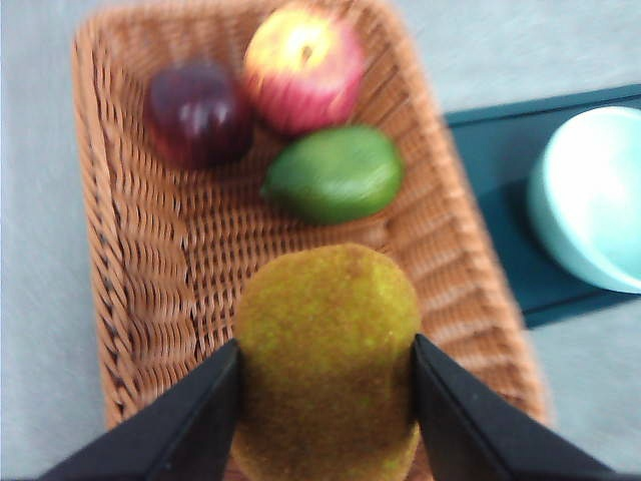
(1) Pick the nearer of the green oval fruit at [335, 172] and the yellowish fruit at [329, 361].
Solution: I'd say the yellowish fruit.
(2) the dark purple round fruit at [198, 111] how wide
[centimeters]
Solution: The dark purple round fruit at [198, 111]: about 5.6 cm.
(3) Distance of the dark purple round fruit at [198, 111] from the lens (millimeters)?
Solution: Maybe 243 mm.
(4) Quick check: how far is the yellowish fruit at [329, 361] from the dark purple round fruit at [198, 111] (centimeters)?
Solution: Approximately 18.4 cm.
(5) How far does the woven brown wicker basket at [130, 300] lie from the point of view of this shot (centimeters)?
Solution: The camera is 21.9 cm from the woven brown wicker basket at [130, 300].
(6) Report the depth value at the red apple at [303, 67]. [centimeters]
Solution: The red apple at [303, 67] sits about 24.9 cm away.
